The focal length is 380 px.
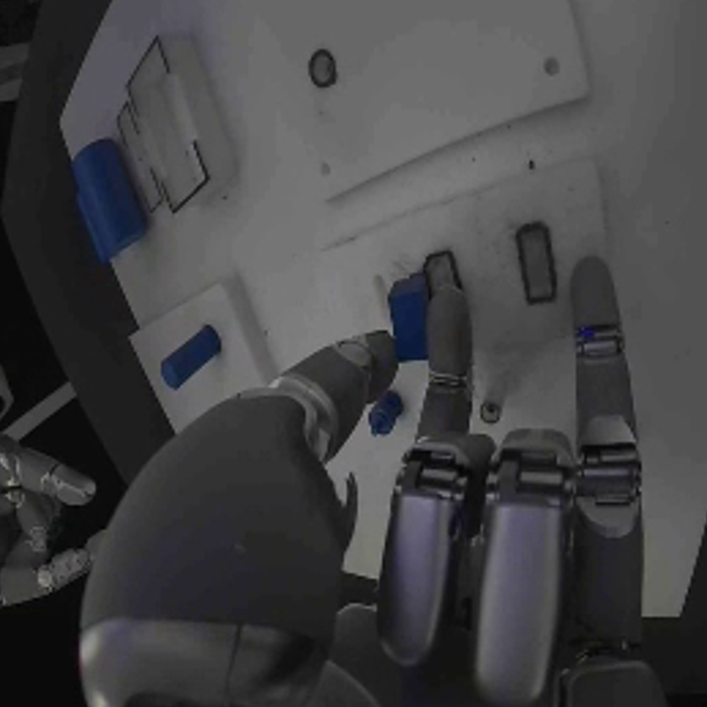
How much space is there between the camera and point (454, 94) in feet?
0.375

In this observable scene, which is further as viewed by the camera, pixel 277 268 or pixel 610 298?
pixel 277 268

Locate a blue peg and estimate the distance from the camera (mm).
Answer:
(189, 356), 208 mm

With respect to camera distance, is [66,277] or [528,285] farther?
[66,277]

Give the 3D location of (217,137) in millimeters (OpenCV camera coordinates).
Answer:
(-68, -87, 170)

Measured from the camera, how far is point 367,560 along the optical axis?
27.0 centimetres

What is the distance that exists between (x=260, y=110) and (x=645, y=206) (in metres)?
0.163

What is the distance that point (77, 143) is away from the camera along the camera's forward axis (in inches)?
9.50

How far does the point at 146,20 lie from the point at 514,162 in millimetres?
210

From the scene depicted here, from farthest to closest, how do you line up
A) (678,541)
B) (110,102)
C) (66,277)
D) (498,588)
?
(66,277) → (110,102) → (678,541) → (498,588)

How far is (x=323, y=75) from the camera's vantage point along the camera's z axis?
133mm

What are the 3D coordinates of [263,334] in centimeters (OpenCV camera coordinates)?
(-5.5, -1.0, 22.4)

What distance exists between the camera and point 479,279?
0.138 m

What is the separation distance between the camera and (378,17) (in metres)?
0.114

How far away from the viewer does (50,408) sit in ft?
3.932

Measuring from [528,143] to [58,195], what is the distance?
0.419 meters

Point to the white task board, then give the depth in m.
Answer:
(443,15), 0.104 m

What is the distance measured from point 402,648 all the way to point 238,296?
179 mm

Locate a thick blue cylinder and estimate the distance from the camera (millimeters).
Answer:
(107, 195), 208 millimeters

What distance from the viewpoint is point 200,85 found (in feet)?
0.533
